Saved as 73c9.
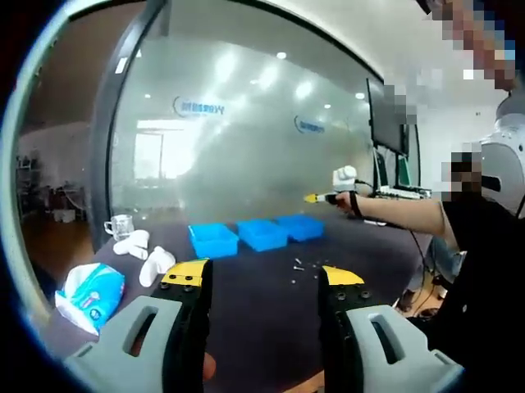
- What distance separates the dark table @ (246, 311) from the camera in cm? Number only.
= 23.4
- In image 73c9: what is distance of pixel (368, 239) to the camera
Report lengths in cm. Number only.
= 54.8
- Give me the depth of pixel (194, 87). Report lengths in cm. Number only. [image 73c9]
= 64.2
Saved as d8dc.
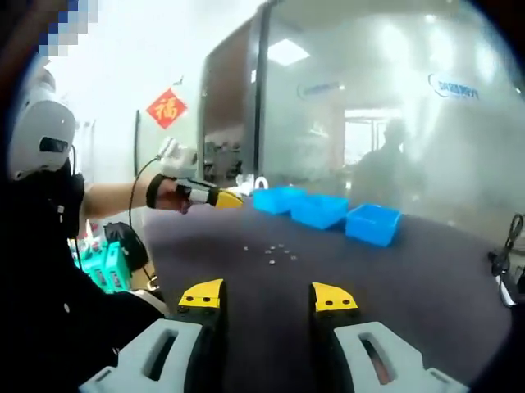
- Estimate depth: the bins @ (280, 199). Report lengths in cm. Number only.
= 53.3
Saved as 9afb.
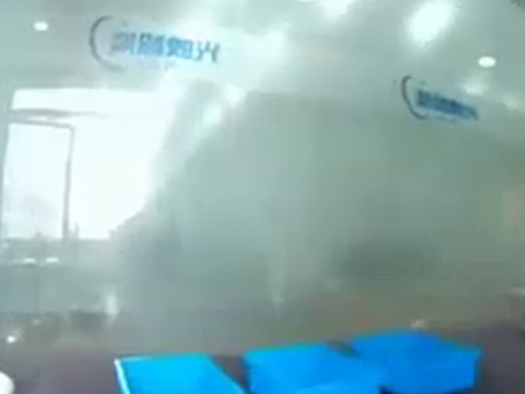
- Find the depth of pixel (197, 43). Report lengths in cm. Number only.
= 76.1
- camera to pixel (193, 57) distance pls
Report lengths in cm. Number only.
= 75.7
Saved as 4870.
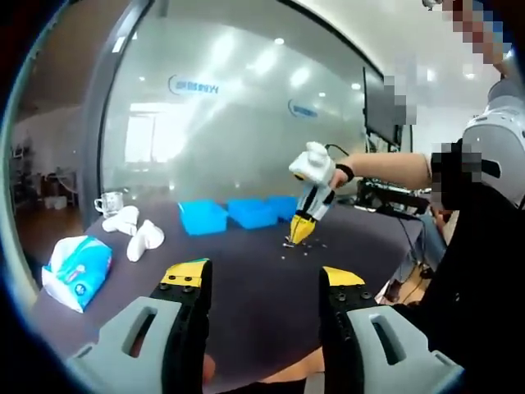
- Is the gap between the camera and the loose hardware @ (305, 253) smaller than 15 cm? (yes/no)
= no
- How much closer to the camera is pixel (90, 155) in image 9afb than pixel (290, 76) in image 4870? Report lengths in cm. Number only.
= 17.7
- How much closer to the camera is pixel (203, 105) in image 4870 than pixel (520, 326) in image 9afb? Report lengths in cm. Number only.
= 22.1
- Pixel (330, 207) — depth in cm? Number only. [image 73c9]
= 114.2
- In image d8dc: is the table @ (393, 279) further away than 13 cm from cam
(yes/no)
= yes
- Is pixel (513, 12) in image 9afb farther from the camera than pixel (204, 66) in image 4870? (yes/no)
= yes
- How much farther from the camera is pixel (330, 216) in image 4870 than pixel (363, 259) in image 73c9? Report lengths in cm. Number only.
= 25.9
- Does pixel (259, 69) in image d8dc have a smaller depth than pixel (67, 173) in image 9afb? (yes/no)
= no
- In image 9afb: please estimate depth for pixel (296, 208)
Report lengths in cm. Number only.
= 79.0
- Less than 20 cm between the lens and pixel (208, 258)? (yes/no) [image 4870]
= no
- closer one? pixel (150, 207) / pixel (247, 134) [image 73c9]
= pixel (150, 207)
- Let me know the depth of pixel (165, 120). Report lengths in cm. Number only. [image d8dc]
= 137.0
